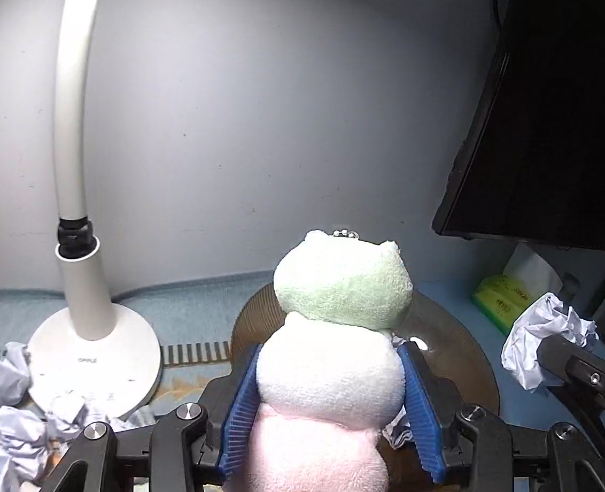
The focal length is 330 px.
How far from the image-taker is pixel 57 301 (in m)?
0.32

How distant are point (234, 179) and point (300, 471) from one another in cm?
30.6

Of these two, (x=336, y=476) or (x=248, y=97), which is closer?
(x=336, y=476)

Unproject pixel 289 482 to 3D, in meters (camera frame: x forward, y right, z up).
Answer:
(0.075, -0.005, -0.066)

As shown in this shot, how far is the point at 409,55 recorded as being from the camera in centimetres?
32.1

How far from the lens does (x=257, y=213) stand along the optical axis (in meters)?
0.38

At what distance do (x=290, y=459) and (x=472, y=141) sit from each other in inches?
12.79

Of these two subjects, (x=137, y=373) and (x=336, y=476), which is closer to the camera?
(x=336, y=476)

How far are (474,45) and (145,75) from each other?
0.39 metres

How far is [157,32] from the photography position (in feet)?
0.76

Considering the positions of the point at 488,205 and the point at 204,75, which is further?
the point at 488,205

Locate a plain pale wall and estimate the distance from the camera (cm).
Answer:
(279, 94), 30.7 cm

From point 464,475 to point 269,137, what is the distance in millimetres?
328

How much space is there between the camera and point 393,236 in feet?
1.54

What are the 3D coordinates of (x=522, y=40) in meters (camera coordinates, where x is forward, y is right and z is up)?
(0.233, 0.221, 0.220)

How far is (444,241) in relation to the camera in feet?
1.70

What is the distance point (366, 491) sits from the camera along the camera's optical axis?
75 millimetres

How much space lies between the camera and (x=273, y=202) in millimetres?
375

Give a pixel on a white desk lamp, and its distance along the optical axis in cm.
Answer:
[86, 250], 24.6 cm
